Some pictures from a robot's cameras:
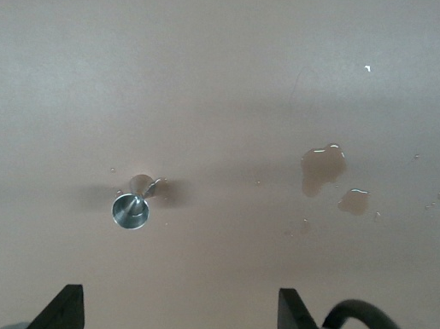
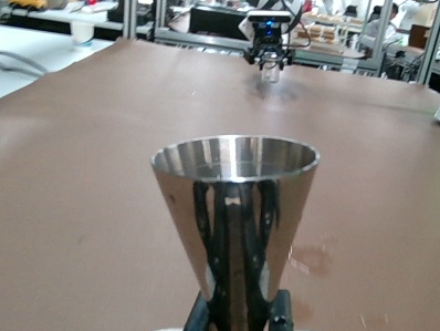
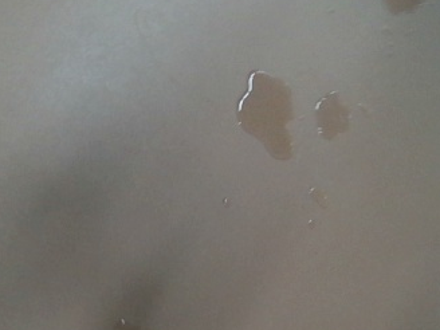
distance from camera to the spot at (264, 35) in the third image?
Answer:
564 millimeters
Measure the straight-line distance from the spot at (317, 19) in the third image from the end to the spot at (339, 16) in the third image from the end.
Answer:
33 millimeters
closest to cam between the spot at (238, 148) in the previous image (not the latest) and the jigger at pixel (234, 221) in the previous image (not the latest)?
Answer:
the jigger at pixel (234, 221) in the previous image (not the latest)
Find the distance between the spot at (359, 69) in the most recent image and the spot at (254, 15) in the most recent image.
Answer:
150 millimeters
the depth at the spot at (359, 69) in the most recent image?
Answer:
631 millimeters
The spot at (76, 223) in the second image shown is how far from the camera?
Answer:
441 millimeters
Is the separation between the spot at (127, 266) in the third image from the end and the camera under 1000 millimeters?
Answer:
yes
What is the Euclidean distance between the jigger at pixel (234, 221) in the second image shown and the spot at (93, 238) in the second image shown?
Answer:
343 millimeters
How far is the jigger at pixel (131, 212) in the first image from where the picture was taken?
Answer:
420 millimeters
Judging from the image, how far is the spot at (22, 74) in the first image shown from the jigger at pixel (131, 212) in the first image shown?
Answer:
264 millimeters
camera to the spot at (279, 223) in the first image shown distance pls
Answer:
565 millimeters
